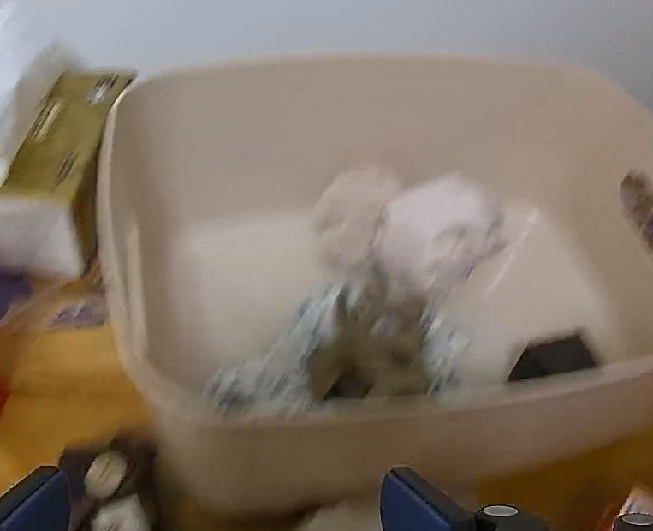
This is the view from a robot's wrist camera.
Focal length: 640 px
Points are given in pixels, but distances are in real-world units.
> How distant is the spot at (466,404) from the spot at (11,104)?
Estimated: 10.8 in.
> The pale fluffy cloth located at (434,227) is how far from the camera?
Roughly 12.9 in.
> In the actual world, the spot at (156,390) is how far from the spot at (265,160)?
About 8.0 in.
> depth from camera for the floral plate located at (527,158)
The camera can't see the floral plate from here.
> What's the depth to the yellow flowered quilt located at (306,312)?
I don't see any yellow flowered quilt in this image.
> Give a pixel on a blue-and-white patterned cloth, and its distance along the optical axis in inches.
(287,337), 13.3 in
